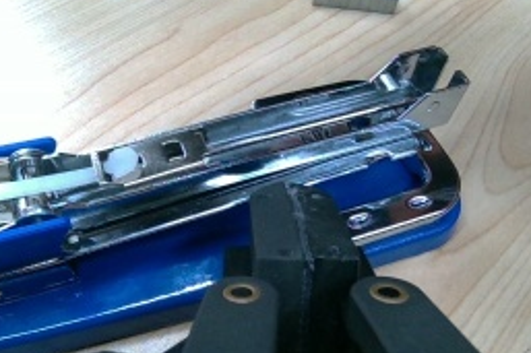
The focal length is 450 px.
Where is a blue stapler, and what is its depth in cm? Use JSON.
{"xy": [79, 242], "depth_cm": 10.1}
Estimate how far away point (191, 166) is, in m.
0.10
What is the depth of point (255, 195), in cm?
9.9
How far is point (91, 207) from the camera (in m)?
0.10
